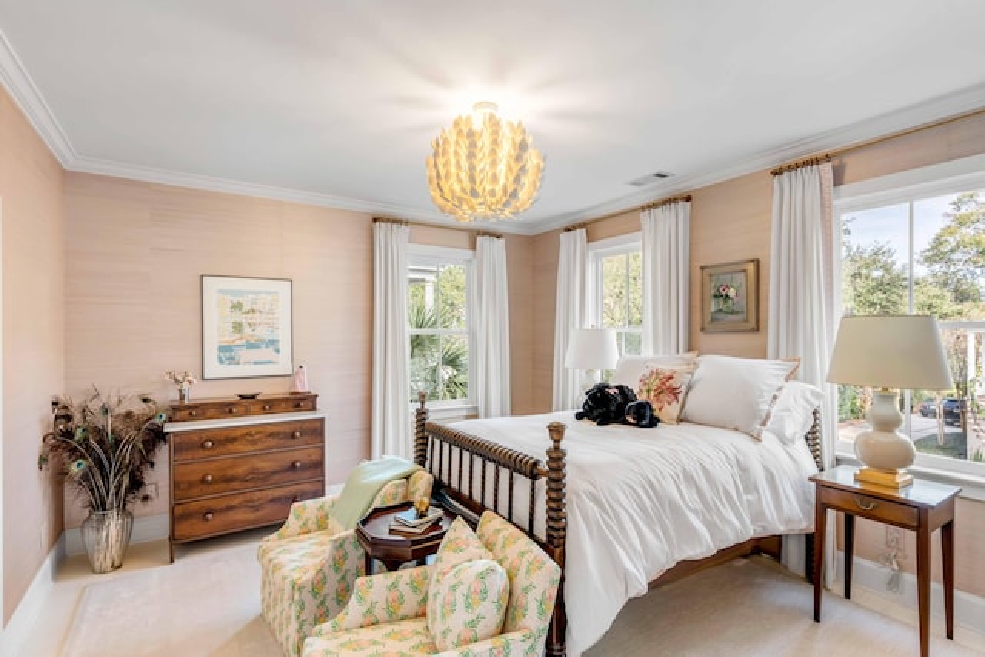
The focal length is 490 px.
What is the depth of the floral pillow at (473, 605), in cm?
165.2
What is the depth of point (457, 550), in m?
1.889
